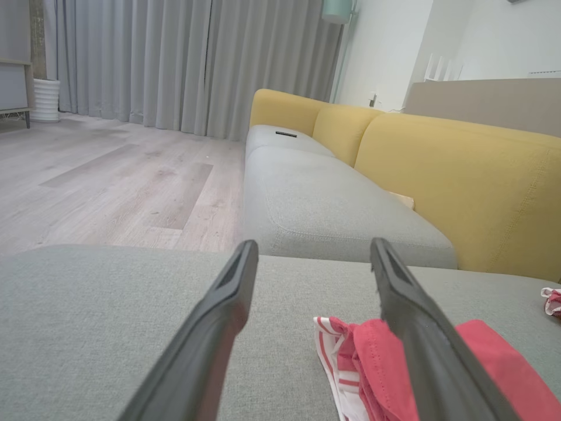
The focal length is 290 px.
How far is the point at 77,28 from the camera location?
3209 mm

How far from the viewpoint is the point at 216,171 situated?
2.281m

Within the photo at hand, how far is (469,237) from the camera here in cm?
77.0

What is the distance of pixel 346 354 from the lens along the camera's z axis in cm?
24.4

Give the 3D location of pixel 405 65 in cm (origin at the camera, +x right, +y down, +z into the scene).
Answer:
(84.7, -99.2, 188.6)

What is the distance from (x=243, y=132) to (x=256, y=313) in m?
3.623

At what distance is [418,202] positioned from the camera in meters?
1.039

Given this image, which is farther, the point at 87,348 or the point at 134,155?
the point at 134,155

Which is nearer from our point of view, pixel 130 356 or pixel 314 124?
pixel 130 356

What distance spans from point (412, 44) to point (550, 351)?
6.762 feet

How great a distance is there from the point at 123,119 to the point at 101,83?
1.375 ft

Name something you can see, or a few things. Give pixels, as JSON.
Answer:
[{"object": "garment", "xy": [484, 351]}]

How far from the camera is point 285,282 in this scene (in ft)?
1.276

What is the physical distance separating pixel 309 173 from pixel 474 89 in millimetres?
923

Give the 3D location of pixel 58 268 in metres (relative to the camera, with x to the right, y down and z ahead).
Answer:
(-0.271, 0.072, 0.369)

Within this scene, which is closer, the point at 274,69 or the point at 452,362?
the point at 452,362

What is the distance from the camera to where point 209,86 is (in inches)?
138.92

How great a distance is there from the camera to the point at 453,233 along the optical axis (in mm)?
836
